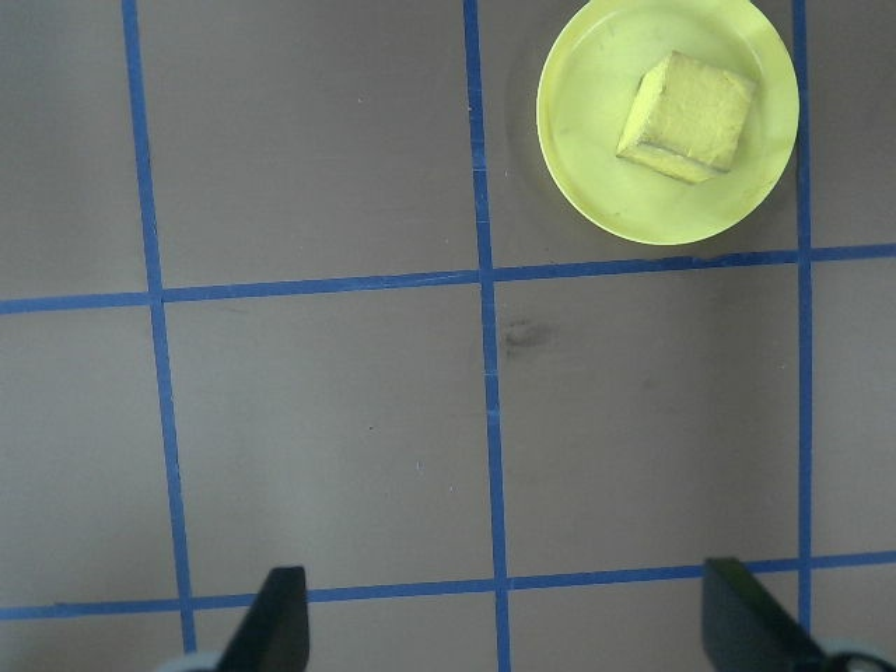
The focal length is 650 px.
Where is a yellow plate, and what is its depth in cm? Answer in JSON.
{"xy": [613, 41], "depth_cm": 45.9}
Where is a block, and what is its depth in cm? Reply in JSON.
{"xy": [689, 112], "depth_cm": 40.7}
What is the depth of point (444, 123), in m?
0.467
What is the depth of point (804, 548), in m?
0.507
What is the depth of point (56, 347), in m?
0.480
